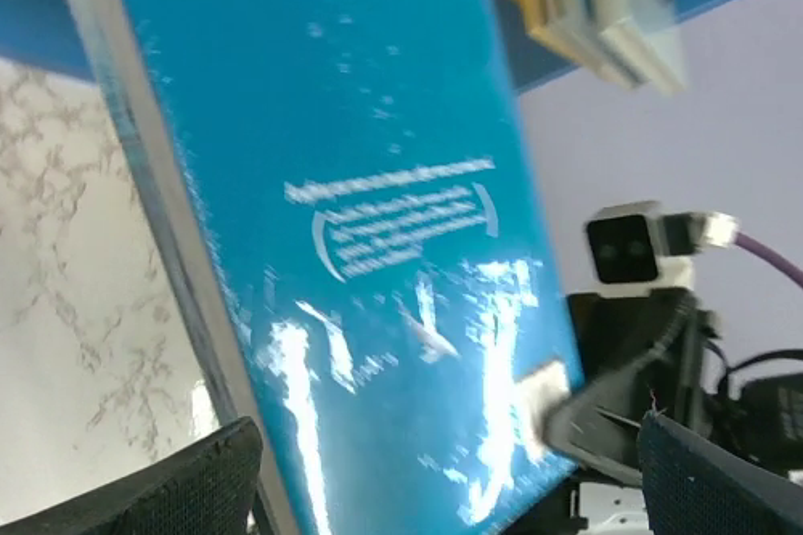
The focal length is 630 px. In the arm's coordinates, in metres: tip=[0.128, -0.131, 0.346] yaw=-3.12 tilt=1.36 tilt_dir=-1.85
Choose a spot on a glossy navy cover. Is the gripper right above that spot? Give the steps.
Glossy navy cover: at (334, 100)
Spot straight below the gripper: (297, 452)
Error right in the picture ≈ -0.010 m, ignoring height (the point only appears right of the landing spot because of the viewpoint)
Error up in the picture ≈ 0.108 m
Picture right, in the arm's axes = (cos(yaw), sin(yaw)) = (cos(-3.12), sin(-3.12)) = (-1.000, -0.022)
Picture up, in the arm's axes = (-sin(yaw), cos(yaw)) = (0.022, -1.000)
Move = error right * picture right + error up * picture up = -0.010 * (-1.000, -0.022) + 0.108 * (0.022, -1.000) = (0.012, -0.108) m
Target = tip + move = (0.128, -0.131) + (0.012, -0.108) = (0.140, -0.239) m
Distance to move = sqrt(0.012^2 + (-0.108)^2) = 0.109 m
Lined up (within 0.02 m)? 0.109 >= 0.02, so no
